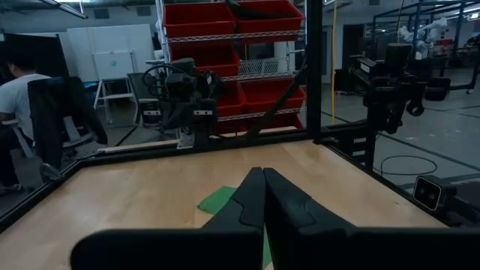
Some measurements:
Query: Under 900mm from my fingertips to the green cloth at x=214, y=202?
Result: yes
